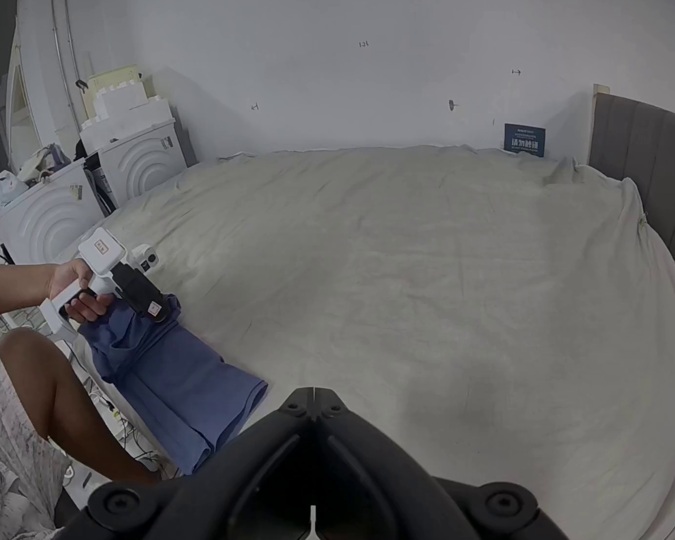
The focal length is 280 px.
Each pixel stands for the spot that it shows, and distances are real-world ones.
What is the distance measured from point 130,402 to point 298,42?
4.621 feet

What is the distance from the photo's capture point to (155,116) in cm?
128.2

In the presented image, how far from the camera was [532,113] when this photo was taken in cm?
79.6

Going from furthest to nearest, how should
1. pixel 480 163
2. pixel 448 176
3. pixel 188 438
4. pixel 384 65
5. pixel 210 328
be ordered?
pixel 384 65
pixel 480 163
pixel 448 176
pixel 210 328
pixel 188 438

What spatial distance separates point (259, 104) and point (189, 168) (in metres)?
0.528

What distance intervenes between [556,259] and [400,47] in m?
0.997

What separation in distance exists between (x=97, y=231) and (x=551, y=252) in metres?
0.787

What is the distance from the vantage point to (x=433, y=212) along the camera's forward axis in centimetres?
55.0

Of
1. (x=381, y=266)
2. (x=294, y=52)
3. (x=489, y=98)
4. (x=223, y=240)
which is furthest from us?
(x=294, y=52)

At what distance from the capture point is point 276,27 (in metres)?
0.947

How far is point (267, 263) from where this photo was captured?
49.3cm

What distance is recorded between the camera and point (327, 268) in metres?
0.455

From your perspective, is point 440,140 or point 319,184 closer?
point 319,184

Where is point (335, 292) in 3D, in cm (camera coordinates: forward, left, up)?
(41.0, 0.3, -3.3)

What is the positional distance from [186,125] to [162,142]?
0.831 feet

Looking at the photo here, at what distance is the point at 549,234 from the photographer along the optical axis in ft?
1.388

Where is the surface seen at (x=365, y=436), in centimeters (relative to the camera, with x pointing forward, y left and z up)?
(6.9, -0.9, -4.6)

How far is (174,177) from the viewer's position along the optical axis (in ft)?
4.113

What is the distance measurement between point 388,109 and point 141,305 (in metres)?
1.140

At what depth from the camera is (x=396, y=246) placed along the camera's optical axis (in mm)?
478

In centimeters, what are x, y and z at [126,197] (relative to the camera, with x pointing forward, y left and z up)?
(120.1, 116.0, 40.6)

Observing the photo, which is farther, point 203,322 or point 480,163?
point 480,163

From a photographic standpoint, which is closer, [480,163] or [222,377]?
[222,377]
